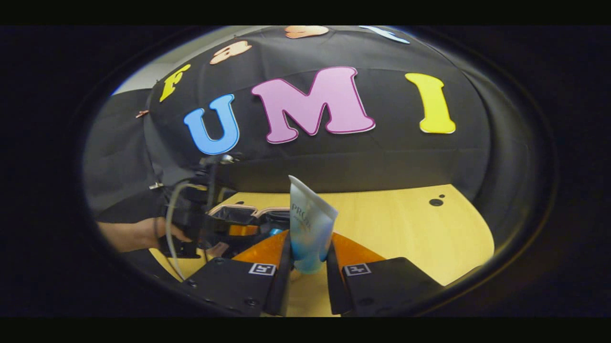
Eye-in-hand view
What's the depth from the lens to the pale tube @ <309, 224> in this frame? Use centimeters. about 9.6 centimeters
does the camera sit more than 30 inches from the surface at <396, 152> nope
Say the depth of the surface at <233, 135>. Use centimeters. about 53.2 centimeters
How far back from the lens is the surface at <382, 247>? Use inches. about 11.7 inches
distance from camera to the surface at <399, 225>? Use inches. about 13.6 inches
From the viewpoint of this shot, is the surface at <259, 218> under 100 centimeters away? yep
